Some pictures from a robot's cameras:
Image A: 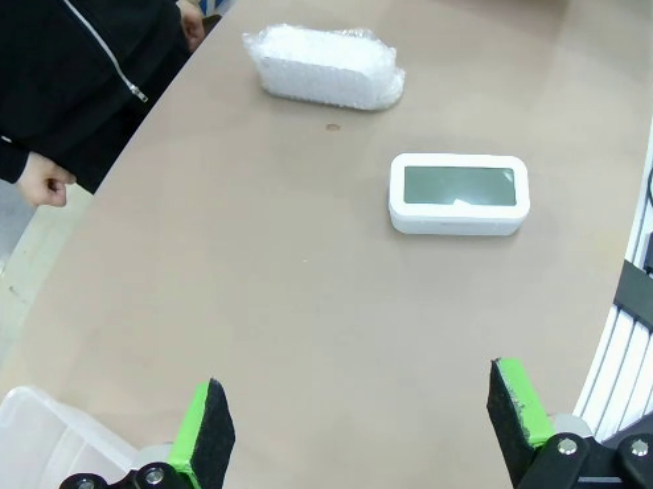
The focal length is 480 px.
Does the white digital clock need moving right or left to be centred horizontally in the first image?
left
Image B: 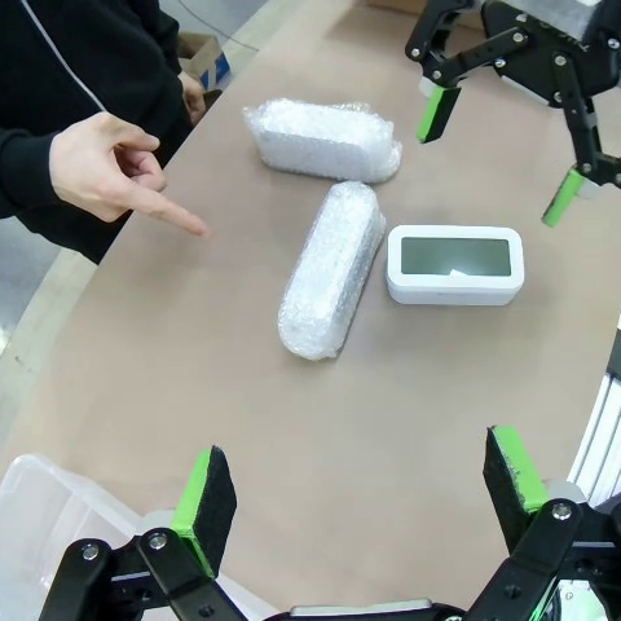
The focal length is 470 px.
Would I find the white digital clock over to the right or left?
right
